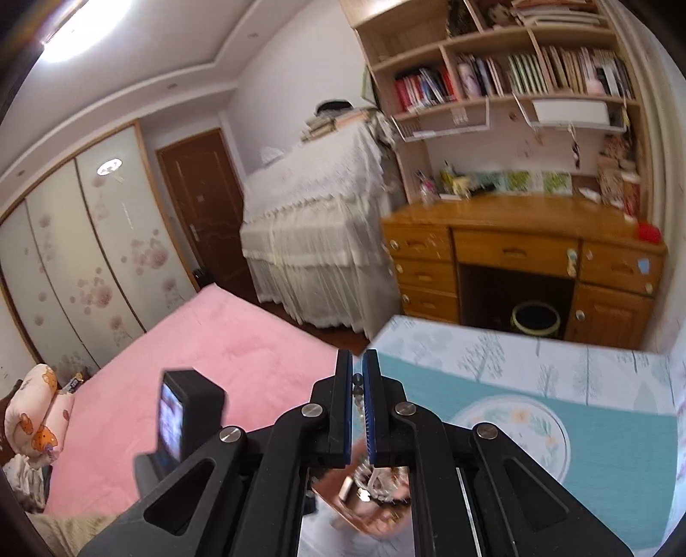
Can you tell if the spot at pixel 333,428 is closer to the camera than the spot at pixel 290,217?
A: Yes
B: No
A
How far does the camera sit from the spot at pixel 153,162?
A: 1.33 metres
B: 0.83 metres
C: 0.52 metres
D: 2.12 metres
D
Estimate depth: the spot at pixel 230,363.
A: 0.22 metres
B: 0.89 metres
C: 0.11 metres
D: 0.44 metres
B
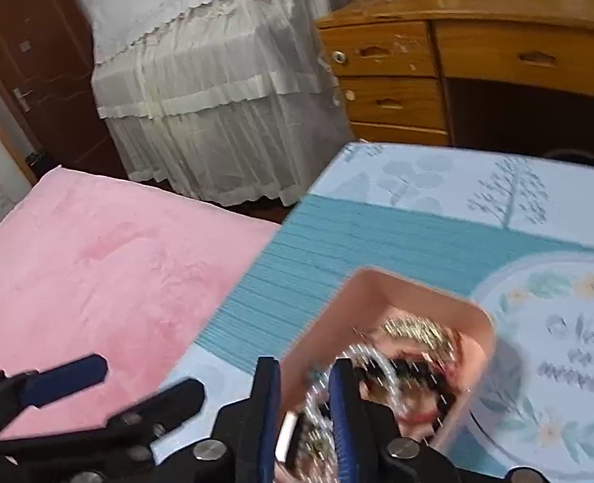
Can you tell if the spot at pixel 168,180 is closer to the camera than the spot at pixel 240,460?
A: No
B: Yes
A
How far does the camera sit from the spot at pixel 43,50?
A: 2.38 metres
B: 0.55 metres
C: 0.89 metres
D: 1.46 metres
A
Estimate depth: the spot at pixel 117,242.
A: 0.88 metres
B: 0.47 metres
A
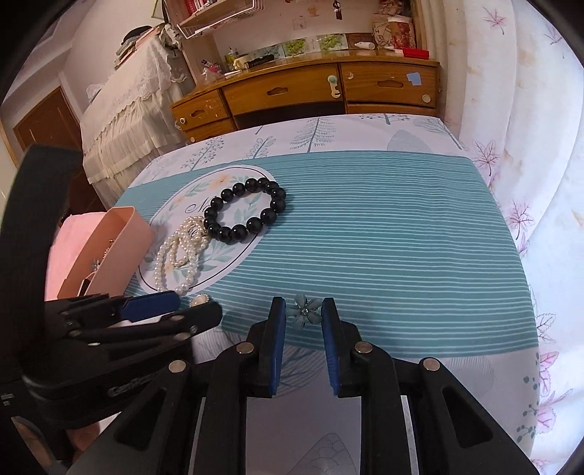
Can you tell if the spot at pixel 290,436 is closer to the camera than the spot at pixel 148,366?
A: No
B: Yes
A
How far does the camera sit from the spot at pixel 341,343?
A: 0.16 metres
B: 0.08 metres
B
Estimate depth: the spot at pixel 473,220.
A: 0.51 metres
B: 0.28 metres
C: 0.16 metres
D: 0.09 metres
C
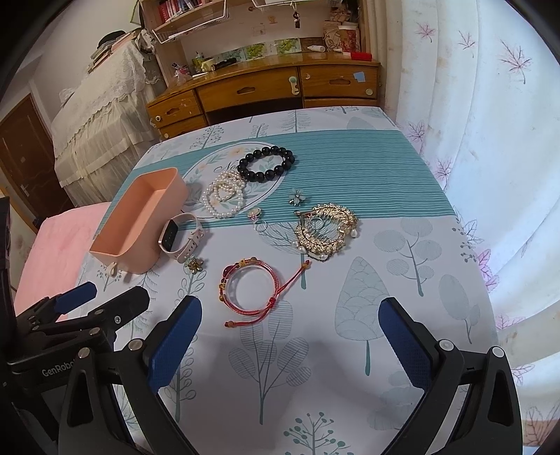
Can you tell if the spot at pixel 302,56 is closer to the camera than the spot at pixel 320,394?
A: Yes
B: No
B
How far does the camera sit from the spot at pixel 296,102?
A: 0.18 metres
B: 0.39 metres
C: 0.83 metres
C
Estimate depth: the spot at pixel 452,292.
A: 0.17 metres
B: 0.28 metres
A
